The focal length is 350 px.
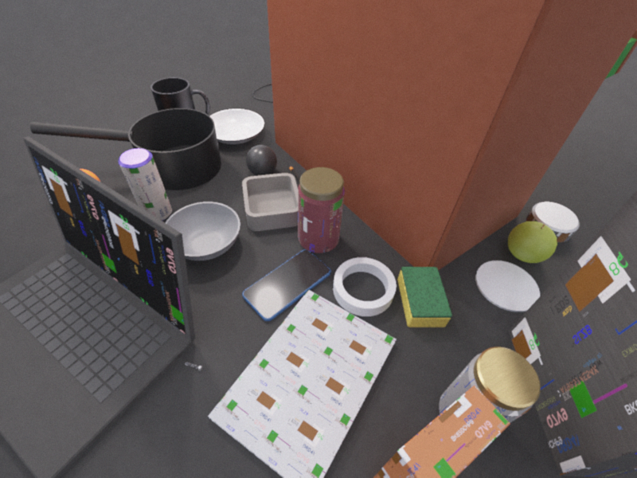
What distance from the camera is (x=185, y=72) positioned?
111.8 cm

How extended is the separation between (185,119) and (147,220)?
1.569 ft

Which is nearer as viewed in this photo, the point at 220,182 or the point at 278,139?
the point at 220,182

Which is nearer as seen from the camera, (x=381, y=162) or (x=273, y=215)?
(x=381, y=162)

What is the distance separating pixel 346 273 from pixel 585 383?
340mm

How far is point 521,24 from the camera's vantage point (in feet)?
1.090

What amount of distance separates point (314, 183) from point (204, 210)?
0.237 metres

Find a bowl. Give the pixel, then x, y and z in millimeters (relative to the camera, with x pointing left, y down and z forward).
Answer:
(205, 229), at (212, -19, 662)

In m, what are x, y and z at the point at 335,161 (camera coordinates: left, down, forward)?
(-0.034, -0.152, 0.689)

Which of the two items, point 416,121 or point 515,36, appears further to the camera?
point 416,121

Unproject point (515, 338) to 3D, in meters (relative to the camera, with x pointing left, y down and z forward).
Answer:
(-0.295, 0.150, 0.527)

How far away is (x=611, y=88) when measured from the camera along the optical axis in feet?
3.818

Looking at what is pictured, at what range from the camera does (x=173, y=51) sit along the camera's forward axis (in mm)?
1230

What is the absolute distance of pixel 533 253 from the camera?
1.975 feet

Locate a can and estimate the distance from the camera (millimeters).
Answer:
(145, 182), 604 millimeters

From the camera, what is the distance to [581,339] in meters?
0.398

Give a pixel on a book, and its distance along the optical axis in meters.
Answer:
(304, 388), 0.467 meters

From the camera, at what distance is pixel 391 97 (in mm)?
503

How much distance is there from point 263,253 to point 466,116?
38.8 centimetres

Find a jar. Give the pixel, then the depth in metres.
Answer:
[498, 382], 0.357 metres

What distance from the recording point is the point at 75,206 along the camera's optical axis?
0.508 metres
